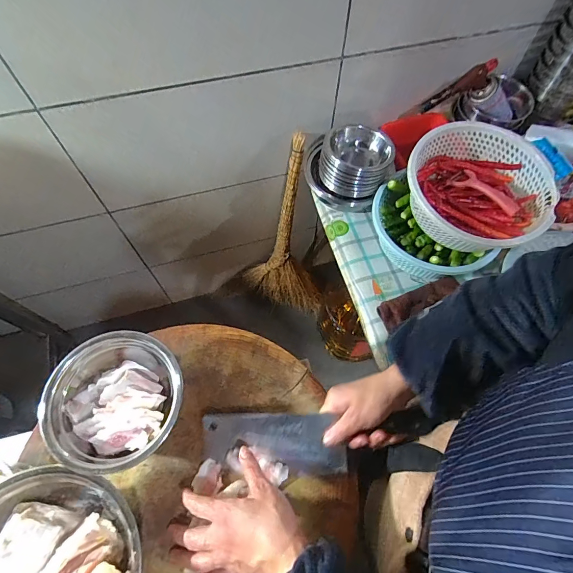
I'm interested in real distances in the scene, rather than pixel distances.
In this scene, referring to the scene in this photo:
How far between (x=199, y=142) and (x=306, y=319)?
80.2cm

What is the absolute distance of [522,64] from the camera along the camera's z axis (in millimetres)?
895

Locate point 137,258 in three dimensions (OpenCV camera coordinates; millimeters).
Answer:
(-471, -87, 1127)

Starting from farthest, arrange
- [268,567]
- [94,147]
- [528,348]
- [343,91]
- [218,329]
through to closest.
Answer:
[343,91] > [94,147] > [218,329] > [528,348] > [268,567]

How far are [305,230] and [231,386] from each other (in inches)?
32.99

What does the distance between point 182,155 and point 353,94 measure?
1.418 ft

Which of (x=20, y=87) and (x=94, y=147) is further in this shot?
(x=94, y=147)

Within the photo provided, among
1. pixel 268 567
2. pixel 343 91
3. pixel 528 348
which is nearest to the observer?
pixel 268 567

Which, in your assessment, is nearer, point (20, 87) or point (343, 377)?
point (20, 87)

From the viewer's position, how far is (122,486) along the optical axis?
1.415 feet

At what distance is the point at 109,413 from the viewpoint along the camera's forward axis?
42.6 cm

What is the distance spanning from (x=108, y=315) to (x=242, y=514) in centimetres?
118.9

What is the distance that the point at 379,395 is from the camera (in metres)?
0.401

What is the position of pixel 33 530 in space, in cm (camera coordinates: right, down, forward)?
(-25.8, 25.0, 36.6)

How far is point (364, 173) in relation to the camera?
0.751m

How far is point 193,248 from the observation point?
1171 mm

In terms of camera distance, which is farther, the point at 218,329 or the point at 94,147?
the point at 94,147

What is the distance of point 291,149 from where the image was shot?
922 millimetres

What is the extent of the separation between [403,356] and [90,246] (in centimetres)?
94.5

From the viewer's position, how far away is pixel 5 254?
37.01 inches

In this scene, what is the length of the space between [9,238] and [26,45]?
0.491 metres

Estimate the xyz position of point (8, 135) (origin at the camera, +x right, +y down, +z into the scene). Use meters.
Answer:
(-0.531, -0.289, 0.682)

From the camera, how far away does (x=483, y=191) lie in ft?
2.325
